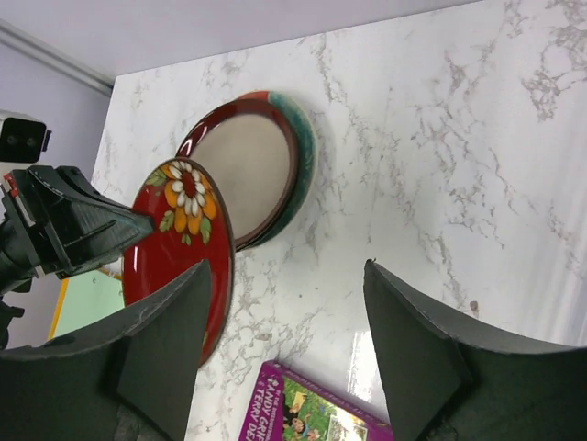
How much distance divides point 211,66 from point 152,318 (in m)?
0.573

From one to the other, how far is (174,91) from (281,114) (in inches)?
11.28

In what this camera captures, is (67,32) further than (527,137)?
Yes

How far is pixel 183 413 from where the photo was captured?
0.361 feet

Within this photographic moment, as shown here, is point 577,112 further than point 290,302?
No

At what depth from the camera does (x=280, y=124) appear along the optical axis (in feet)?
1.412

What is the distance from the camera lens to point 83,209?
12.16 inches

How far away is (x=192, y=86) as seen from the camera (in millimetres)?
599

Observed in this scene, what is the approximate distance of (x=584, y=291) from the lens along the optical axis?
0.291 m

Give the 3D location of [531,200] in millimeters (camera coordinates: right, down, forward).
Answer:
(217, -19, 321)

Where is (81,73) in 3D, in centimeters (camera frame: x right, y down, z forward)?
(-42.1, -29.4, 70.8)

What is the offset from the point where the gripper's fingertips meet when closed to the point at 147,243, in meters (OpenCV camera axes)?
(-0.123, -0.001, 0.159)

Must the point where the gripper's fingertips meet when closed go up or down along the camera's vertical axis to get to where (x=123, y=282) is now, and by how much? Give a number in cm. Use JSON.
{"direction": "down", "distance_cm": 3.4}

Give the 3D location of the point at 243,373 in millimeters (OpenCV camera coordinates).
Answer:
(-60, 189, 445)

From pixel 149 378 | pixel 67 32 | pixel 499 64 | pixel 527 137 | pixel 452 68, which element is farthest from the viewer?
pixel 67 32

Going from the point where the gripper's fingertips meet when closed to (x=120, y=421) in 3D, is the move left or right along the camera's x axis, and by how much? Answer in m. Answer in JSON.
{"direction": "left", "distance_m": 0.032}

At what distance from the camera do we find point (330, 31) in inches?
18.56

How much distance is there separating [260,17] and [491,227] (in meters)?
0.382

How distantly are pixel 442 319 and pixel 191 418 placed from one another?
487 mm

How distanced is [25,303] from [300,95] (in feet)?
2.111

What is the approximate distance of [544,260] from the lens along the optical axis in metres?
0.309

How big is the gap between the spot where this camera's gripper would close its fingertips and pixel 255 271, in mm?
322

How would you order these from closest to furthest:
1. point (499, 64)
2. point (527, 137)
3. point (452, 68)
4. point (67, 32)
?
point (527, 137), point (499, 64), point (452, 68), point (67, 32)

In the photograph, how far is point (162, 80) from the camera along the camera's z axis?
2.117ft

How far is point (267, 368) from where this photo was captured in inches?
15.89

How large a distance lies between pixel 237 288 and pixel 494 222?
311 millimetres

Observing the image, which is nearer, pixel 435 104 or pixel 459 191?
pixel 459 191
